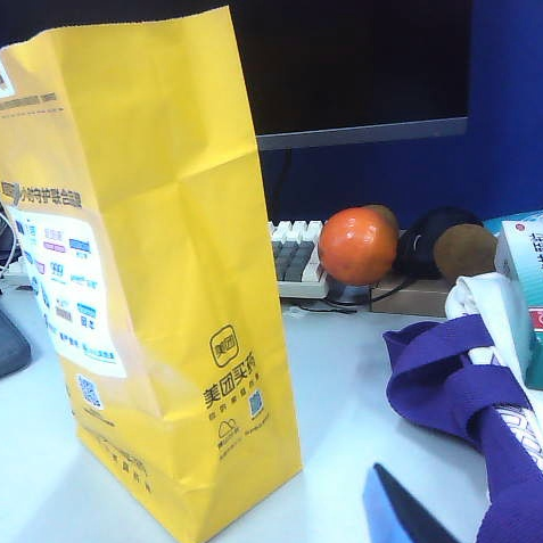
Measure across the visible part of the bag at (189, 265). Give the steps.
Actual size ≈ 14.2 cm
Edge pixels: (44, 316), (269, 238)
Size in the image = √((269 - 44)² + (316 - 238)²) = 238 px
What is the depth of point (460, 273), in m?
0.451
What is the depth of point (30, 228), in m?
0.290
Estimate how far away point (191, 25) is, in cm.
23.4
